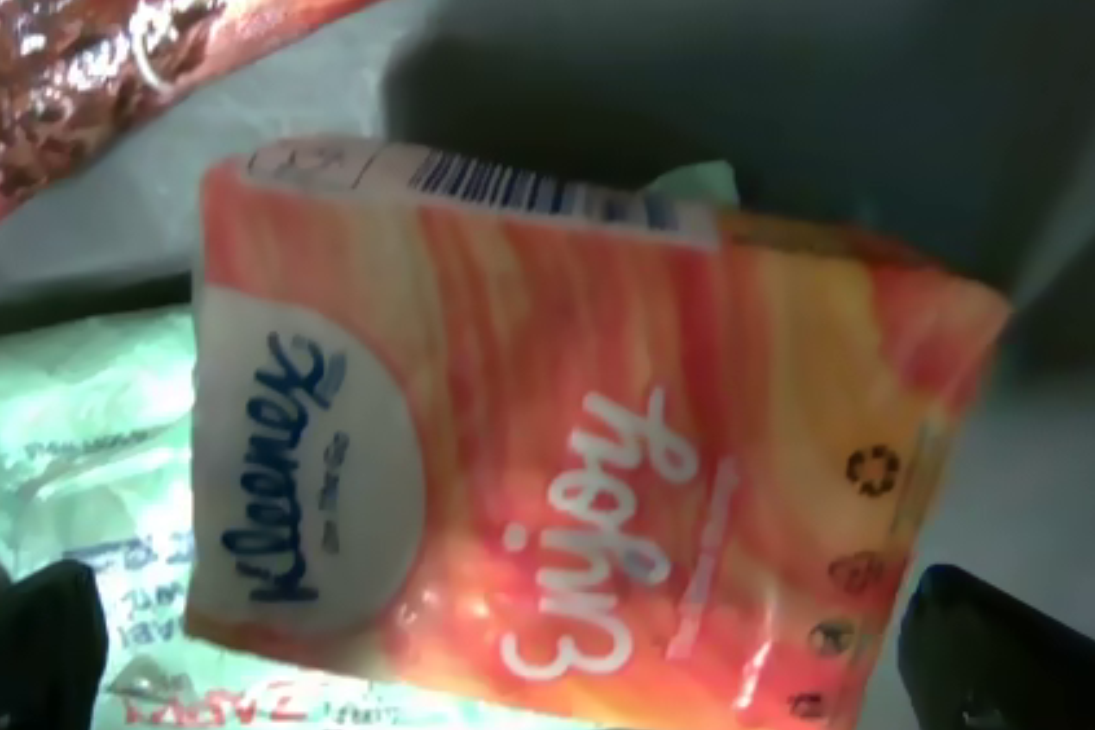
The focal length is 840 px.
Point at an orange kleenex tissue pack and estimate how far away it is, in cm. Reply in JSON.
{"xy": [565, 443], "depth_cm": 7.7}
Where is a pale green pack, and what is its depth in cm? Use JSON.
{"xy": [50, 469], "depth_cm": 12.3}
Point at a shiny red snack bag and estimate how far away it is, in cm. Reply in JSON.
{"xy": [104, 3], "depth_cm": 9.5}
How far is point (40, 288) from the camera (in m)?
0.132
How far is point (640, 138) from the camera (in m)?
0.110
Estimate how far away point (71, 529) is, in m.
0.125
